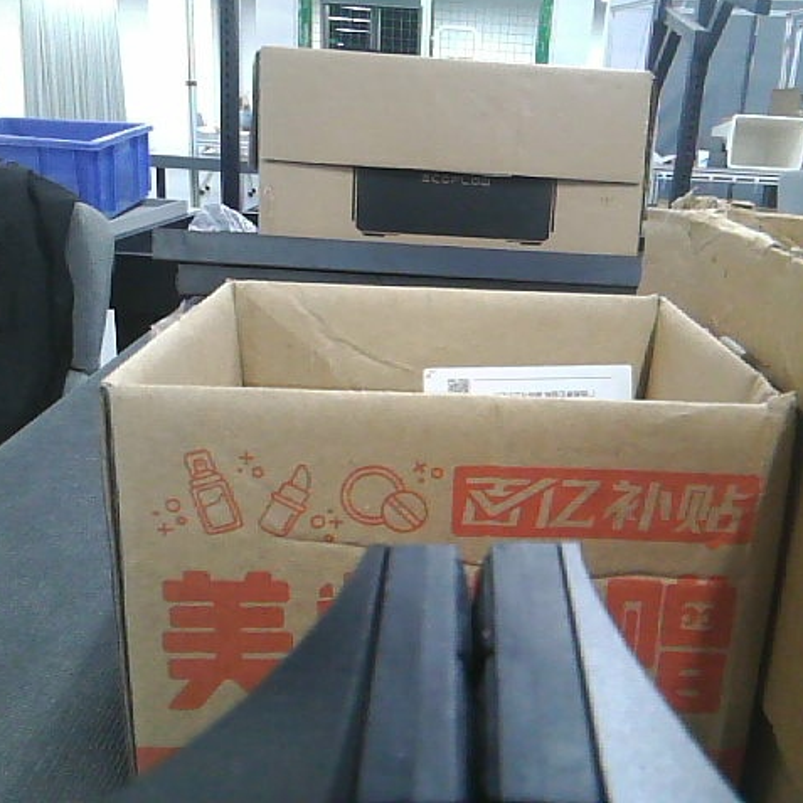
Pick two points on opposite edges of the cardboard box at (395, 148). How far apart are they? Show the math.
Real size ≈ 41.2 cm
Edge pixels: (260, 140), (643, 163)
Size in the image = √((643 - 260)² + (163 - 140)²) = 384 px
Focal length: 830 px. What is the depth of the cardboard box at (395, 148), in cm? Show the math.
Distance = focal length · real size / size in the image = 830 · 41.2 / 384 = 89.1 cm
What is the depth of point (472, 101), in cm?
88.5
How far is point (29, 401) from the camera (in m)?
1.177
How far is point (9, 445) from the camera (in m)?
0.586
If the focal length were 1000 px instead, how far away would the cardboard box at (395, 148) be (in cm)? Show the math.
Distance = focal length · real size / size in the image = 1000 · 41.2 / 384 = 107.3 cm
